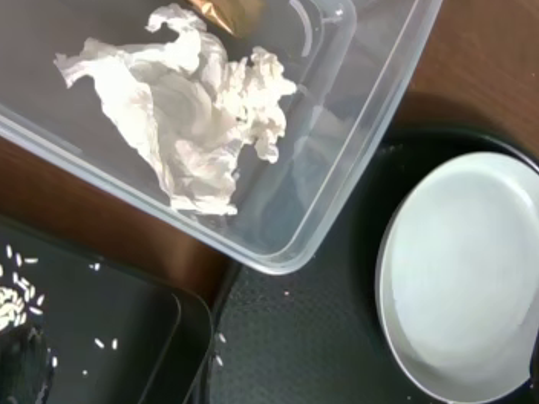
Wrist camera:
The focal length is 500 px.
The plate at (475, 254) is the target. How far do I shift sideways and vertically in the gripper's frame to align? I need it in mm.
To center the plate at (475, 254) on the tool axis, the gripper moves 141 mm right and 157 mm down.
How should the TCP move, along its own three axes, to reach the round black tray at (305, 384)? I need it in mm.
Go 7 mm right, 201 mm down and 165 mm forward.
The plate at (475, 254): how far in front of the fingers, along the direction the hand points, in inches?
It's 9.9 in.
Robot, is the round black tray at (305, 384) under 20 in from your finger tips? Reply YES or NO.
YES
